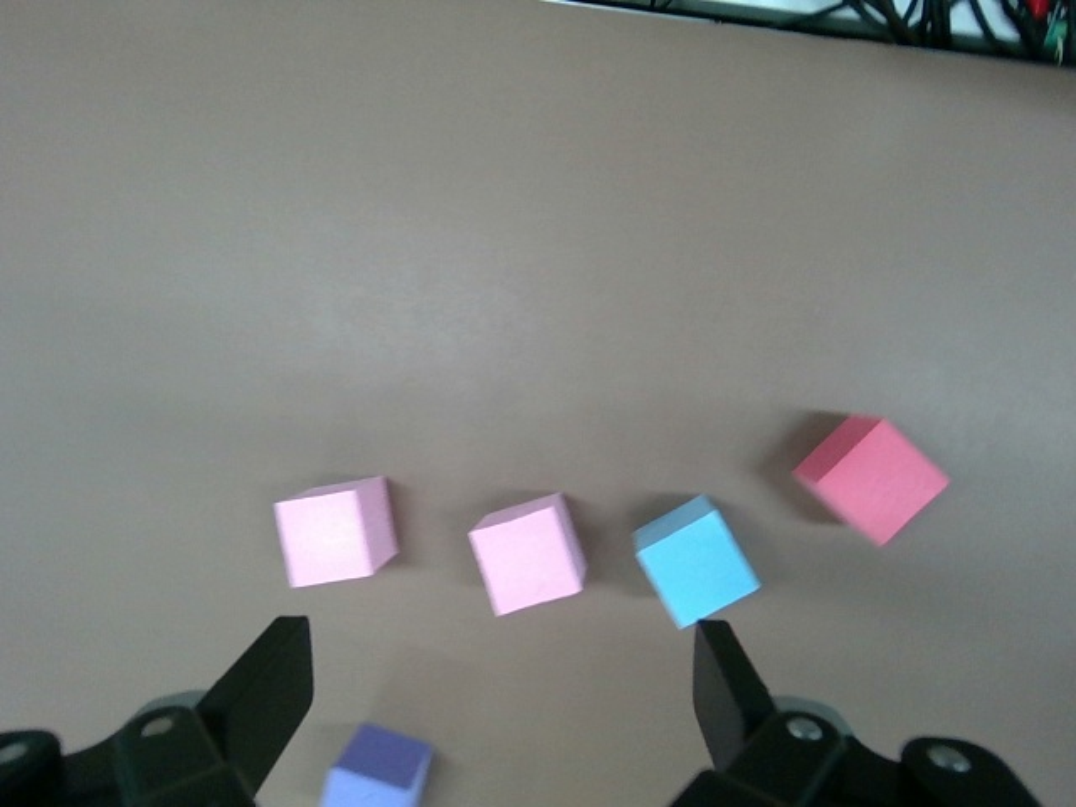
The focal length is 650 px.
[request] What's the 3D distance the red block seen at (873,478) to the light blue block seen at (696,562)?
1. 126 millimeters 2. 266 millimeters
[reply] 1.
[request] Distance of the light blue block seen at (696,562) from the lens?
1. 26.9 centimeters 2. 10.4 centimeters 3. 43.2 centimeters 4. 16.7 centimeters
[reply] 3.
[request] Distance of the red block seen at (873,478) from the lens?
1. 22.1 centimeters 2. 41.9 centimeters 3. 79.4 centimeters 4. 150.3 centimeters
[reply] 2.
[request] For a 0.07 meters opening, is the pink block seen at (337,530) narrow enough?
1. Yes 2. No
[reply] 2.
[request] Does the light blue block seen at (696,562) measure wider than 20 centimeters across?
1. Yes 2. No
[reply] 2.
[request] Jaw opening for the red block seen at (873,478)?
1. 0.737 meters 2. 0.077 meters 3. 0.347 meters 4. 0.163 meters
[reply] 2.
